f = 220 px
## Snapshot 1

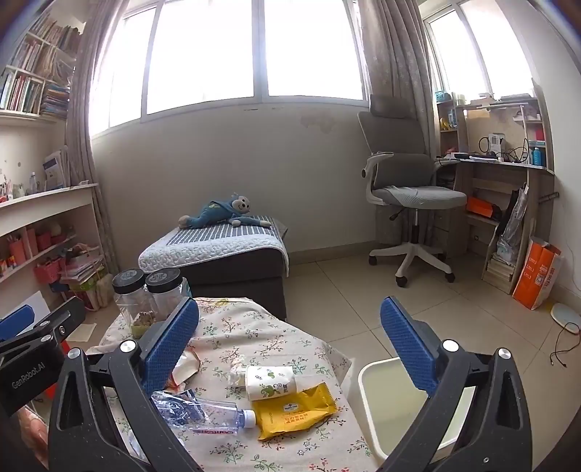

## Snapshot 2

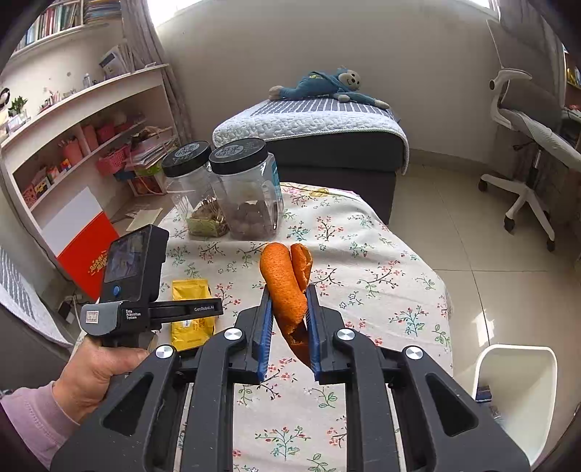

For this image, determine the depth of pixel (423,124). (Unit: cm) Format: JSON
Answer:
{"answer_cm": 91.5}
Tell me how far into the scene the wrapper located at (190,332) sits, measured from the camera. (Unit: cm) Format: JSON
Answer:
{"answer_cm": 24.4}
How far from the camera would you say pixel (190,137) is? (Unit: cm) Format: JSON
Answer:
{"answer_cm": 119.8}
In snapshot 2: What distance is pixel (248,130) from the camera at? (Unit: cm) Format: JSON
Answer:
{"answer_cm": 57.4}
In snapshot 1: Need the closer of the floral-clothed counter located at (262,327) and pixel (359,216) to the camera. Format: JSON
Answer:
{"answer": "floral-clothed counter located at (262,327)"}
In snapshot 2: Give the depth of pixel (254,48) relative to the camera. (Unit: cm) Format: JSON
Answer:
{"answer_cm": 82.0}
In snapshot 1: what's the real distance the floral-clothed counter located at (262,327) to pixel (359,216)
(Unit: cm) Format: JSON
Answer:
{"answer_cm": 116.8}
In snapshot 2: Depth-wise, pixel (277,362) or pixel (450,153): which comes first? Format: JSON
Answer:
{"answer": "pixel (277,362)"}
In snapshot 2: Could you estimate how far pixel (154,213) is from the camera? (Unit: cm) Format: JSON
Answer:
{"answer_cm": 101.2}
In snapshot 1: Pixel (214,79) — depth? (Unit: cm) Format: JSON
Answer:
{"answer_cm": 108.6}
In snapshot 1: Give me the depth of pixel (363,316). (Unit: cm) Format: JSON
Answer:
{"answer_cm": 88.7}
